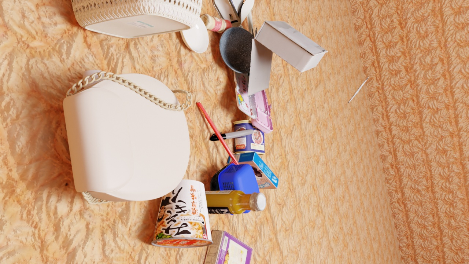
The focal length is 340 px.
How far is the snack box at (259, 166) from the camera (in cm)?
96.7
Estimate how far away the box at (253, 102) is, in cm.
100.3
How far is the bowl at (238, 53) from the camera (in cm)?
97.8
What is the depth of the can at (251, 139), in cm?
100.3
